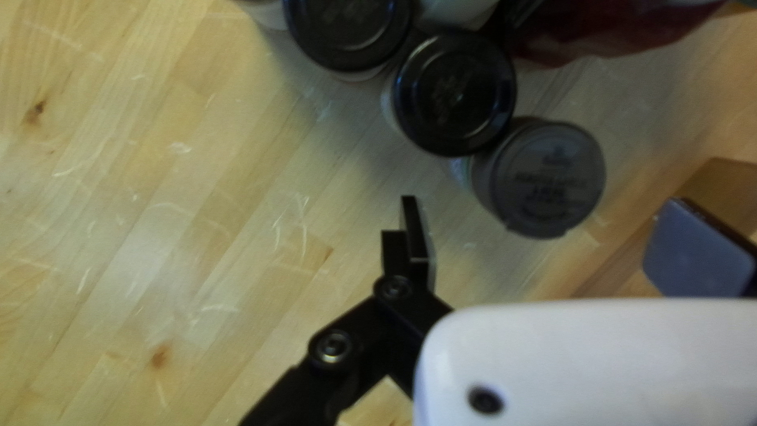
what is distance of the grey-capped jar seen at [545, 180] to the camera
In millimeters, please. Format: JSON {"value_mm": 149}
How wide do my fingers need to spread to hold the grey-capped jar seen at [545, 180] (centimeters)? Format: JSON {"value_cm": 4.3}
